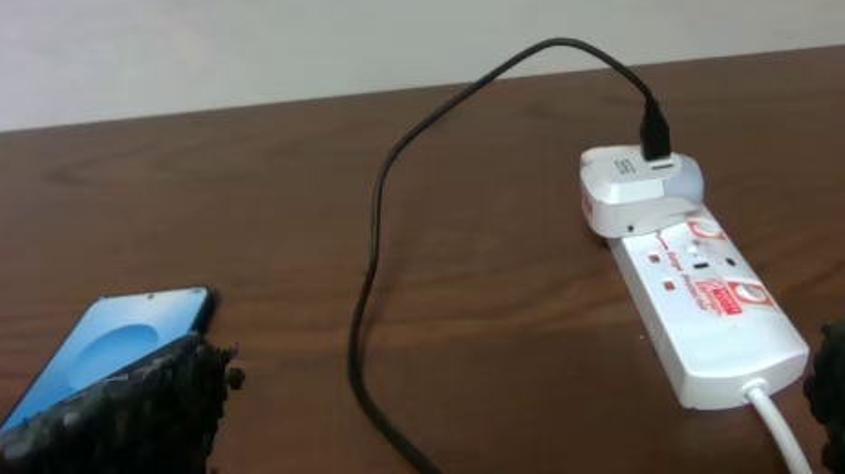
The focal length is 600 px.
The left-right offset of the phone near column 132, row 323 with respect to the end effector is eight inches left.
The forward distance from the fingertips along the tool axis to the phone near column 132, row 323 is eight inches.
